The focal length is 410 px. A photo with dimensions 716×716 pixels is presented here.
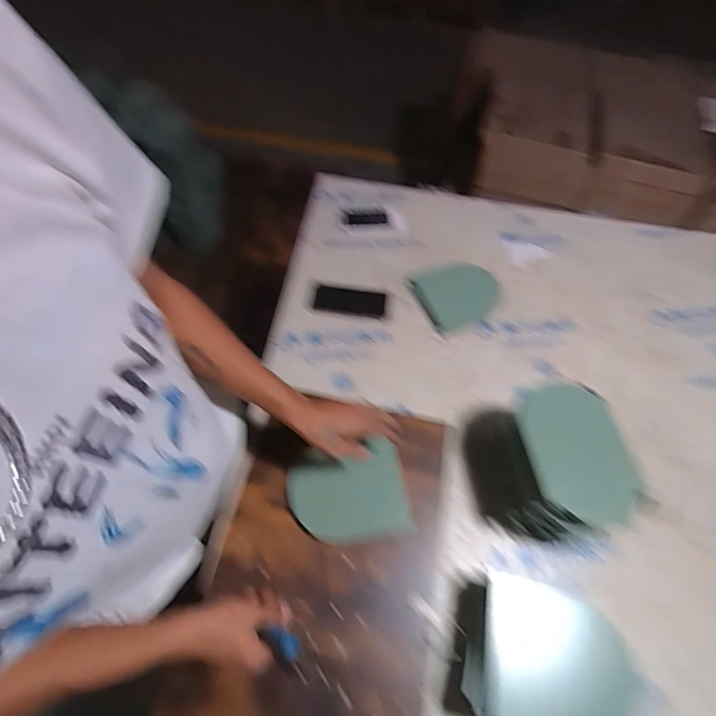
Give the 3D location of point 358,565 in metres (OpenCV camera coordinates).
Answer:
(0.000, 0.300, 0.591)

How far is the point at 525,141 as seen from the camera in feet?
4.283

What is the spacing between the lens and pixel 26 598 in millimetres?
225

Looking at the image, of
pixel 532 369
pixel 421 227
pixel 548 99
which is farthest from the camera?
pixel 548 99

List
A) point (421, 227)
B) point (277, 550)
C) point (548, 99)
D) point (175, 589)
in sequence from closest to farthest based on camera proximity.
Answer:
point (175, 589), point (277, 550), point (421, 227), point (548, 99)

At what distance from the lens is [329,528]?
0.610 m

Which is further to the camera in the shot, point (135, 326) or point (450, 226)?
point (450, 226)

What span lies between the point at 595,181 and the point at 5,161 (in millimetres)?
1527

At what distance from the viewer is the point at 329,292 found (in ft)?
2.793

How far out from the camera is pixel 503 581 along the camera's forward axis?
59.2cm

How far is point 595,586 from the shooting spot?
605 millimetres

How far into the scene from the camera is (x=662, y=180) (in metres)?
1.230

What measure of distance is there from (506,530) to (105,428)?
23.38 inches

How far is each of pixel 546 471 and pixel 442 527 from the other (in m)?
0.181

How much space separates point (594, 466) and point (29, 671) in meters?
0.677

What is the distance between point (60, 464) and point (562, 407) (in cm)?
62.2

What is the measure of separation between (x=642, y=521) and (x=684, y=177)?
3.808 ft

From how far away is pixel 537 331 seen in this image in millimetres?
839

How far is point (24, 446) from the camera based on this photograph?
0.676 ft

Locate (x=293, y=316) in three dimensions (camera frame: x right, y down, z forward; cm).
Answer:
(-12.8, -8.2, 81.2)

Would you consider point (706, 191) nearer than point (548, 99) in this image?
Yes

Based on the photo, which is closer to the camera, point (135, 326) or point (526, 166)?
point (135, 326)

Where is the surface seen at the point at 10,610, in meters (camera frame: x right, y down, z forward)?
(-0.184, 0.134, 0.217)
